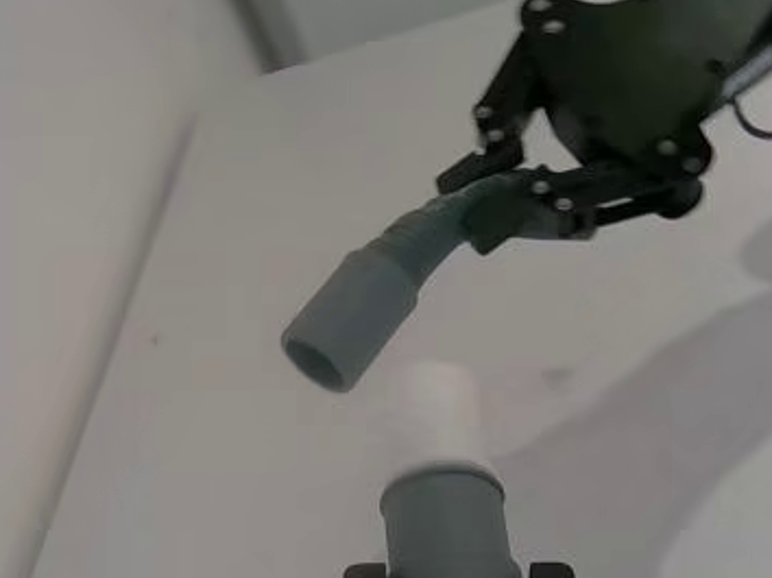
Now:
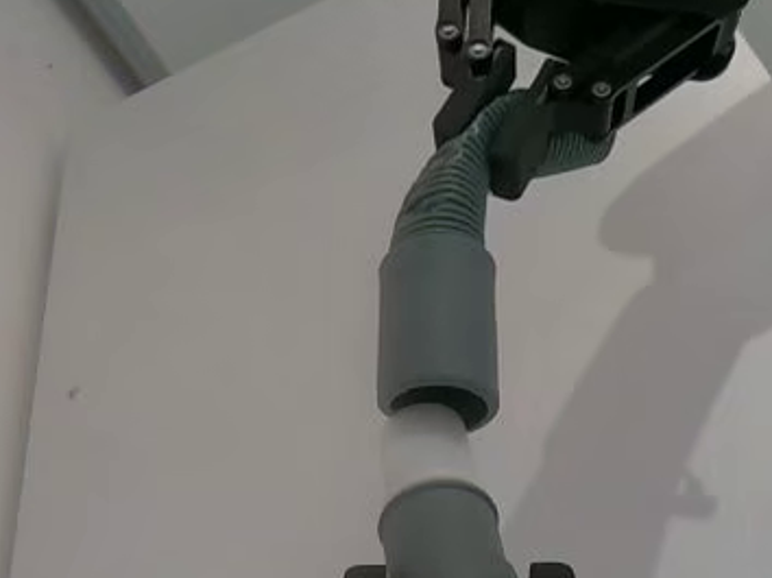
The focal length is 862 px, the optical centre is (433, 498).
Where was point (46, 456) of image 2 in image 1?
[126, 399]
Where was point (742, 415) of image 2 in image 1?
out of view
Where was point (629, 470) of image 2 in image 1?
[713, 509]
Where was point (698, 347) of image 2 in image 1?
out of view
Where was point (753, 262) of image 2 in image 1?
out of view
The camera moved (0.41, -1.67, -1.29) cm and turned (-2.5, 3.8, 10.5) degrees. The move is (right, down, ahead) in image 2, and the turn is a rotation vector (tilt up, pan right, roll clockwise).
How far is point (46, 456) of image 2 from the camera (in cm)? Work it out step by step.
In image 1: (126, 399)
Lens distortion: small
Corrected for the turn = (126, 399) rotated by (2.5, -3.8, -10.5) degrees = (42, 423)
Disparity in y = 423 - 456 = -33 px
Pixels from centre = 423 - 498 = -75 px
Depth = (focal length * move down - pixels from centre * move ahead) / disparity = (862 * (-1.67) - (-75) * (-1.29)) / (-33) = (-1439.54 - 96.75) / (-33) = -1536.29 / (-33) = 46.6 cm
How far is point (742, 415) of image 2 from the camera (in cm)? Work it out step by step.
In image 1: out of view, so can't triangulate
Depth by eye ~ 35.2 cm
